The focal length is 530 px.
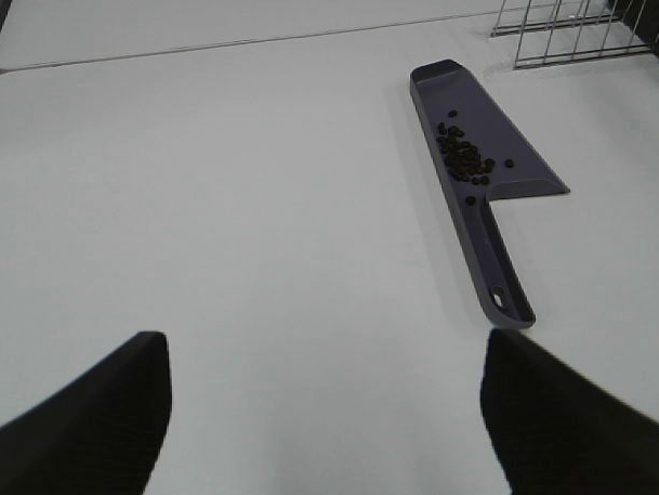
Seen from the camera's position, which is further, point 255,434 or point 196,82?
point 196,82

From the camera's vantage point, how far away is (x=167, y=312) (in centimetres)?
43.0

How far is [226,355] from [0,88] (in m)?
0.47

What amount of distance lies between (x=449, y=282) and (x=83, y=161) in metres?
0.38

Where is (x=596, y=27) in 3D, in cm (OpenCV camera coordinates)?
(34.2, -28.1, 68.2)

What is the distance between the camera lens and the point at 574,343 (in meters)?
0.41

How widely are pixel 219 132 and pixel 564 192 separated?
352 mm

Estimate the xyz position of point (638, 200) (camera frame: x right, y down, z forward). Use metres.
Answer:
(0.283, -0.043, 0.494)

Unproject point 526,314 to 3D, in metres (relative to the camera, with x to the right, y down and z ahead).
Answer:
(0.150, 0.051, 0.412)

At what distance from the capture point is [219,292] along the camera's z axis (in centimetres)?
44.0

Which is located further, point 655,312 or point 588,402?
point 655,312

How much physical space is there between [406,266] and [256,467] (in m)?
0.20

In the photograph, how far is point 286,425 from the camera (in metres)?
0.37

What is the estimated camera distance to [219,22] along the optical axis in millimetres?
713

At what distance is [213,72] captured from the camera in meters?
0.64

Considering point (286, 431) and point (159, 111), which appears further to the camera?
point (159, 111)

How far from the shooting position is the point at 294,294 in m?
0.44

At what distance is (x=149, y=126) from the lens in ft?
1.90

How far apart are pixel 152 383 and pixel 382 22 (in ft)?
2.27

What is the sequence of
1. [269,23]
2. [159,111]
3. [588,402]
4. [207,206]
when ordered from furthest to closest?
[269,23] → [159,111] → [207,206] → [588,402]

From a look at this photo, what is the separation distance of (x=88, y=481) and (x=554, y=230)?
46.0cm

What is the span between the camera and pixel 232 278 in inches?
17.68

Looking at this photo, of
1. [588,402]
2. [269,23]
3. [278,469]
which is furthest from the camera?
[269,23]
